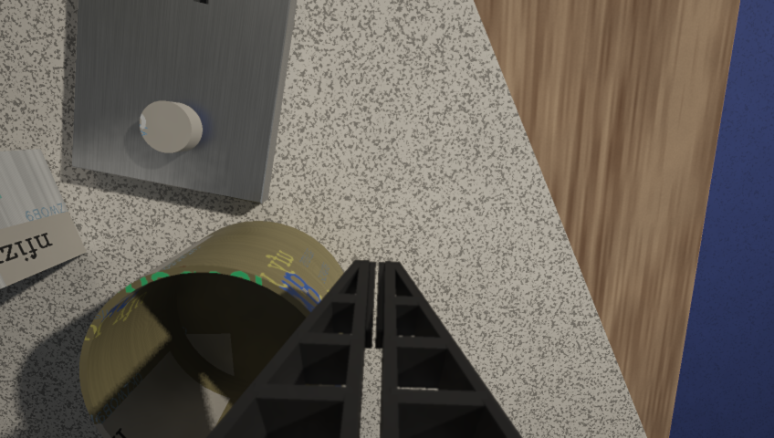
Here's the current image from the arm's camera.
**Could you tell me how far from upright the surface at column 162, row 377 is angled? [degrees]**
about 0 degrees

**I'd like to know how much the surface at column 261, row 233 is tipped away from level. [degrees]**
about 90 degrees

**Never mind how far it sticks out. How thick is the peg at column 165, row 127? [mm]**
about 22 mm

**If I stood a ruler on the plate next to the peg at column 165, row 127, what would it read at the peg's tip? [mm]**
about 11 mm

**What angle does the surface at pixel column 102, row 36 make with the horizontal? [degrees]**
about 0 degrees

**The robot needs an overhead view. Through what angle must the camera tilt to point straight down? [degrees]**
about 13 degrees

